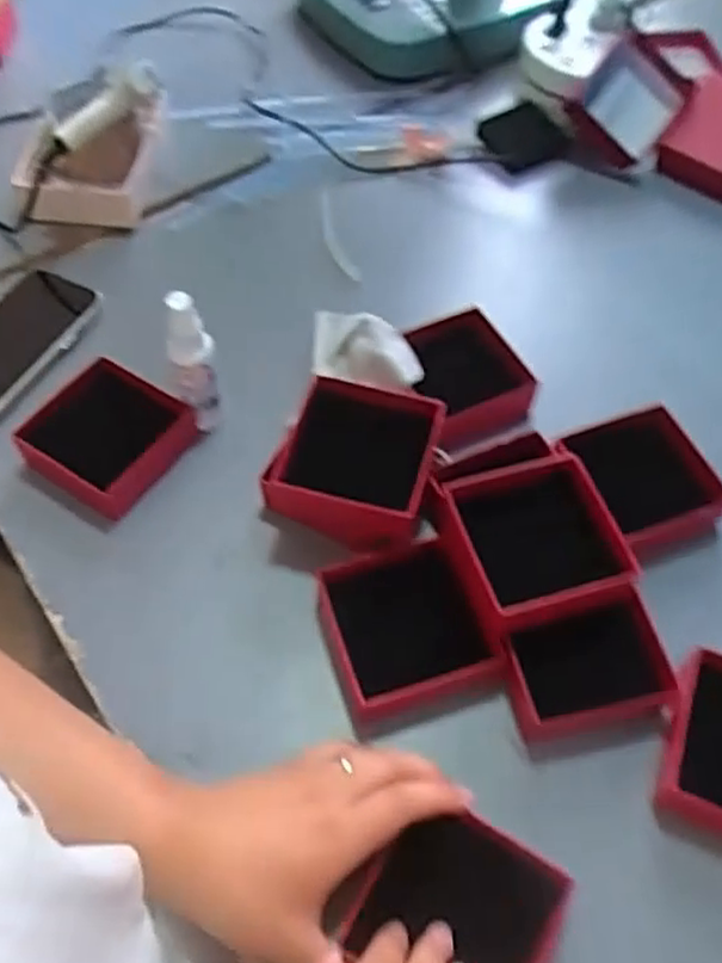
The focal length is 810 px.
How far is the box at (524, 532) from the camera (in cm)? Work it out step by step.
Opposite edges: (457, 563), (605, 507)
Real size ≈ 9.3 cm
Apparent size = √((605 - 457)² + (563 - 507)²) = 158 px
Depth = focal length × real size / apparent size = 810 × 9.3 / 158 = 47.7 cm
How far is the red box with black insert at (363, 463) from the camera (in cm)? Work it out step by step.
Opposite edges: (370, 385), (332, 539)
Real size ≈ 10.1 cm
Apparent size = √((370 - 332)² + (539 - 385)²) = 159 px
Depth = focal length × real size / apparent size = 810 × 10.1 / 159 = 51.5 cm
